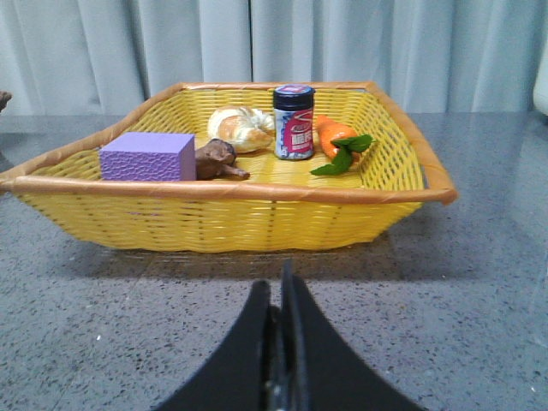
(1) In a horizontally flipped print of this photo, which half, left or right, should you tell a friend to check for the purple block near (139, 156)?
Solution: right
(2) If this photo were placed immediately to the right of another photo, would the purple block near (139, 156) be closer to the join than to this photo's outer edge?
Solution: yes
